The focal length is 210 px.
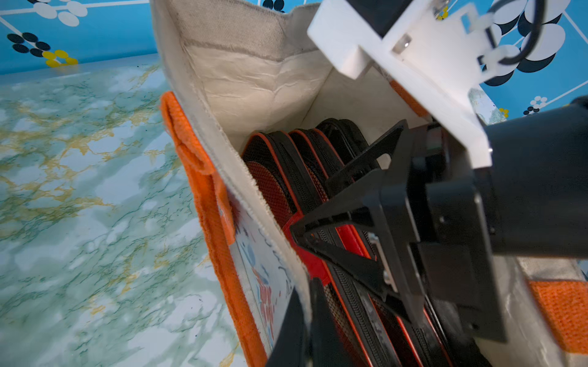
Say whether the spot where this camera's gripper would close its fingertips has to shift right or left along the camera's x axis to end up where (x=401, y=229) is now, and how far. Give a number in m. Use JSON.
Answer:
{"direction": "right", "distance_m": 0.036}

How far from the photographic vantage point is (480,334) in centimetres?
7.7

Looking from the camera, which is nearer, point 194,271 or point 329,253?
point 329,253

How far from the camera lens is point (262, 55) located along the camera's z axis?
0.468 ft

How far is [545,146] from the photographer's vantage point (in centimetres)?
7.2

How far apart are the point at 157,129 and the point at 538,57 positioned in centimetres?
91.9

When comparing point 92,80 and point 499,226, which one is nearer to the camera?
point 499,226

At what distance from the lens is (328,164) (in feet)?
0.655

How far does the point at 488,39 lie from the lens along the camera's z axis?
0.075 metres

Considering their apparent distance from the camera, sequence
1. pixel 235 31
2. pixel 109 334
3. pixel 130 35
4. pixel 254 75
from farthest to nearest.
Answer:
pixel 130 35 > pixel 109 334 > pixel 254 75 > pixel 235 31

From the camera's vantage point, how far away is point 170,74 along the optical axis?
0.085m

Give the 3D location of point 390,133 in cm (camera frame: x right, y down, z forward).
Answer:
(5.8, -2.4, 13.5)

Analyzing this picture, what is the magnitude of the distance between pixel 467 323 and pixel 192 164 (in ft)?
0.439

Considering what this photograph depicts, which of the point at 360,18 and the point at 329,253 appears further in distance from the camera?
the point at 329,253

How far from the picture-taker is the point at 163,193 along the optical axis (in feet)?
0.982

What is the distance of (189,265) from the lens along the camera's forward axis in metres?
0.278

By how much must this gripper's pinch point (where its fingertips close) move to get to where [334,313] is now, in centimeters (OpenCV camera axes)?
(2.7, 5.9, 7.6)

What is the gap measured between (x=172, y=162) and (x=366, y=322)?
0.322 meters

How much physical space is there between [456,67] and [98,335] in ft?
1.274

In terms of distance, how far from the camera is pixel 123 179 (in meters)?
0.291

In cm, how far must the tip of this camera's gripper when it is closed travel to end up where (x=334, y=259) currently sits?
3.9

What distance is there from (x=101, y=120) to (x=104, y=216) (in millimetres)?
140

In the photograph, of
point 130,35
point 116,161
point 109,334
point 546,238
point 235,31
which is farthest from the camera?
point 130,35

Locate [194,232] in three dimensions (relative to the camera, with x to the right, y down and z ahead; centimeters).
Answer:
(-15.3, 7.9, 29.3)

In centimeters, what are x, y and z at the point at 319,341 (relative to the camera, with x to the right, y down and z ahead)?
(0.5, 4.7, 6.1)

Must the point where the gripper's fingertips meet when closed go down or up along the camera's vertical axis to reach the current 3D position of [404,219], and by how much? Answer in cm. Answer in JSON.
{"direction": "up", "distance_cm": 3.5}

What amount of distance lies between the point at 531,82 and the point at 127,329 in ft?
3.259
